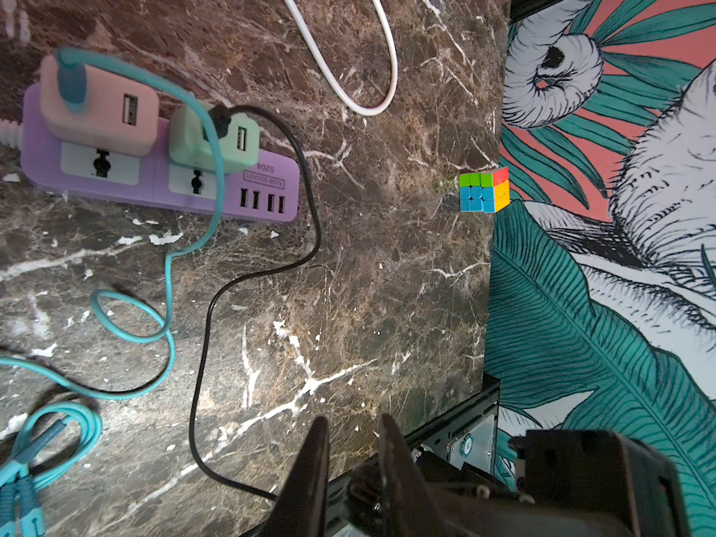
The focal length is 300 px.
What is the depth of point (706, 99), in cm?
43.7
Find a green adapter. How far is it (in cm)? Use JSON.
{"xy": [234, 151], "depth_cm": 16.7}
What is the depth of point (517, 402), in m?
0.616
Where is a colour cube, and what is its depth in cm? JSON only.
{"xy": [485, 189], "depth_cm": 45.0}
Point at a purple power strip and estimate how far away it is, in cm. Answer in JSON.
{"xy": [273, 177], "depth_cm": 23.4}
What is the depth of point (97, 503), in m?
0.198
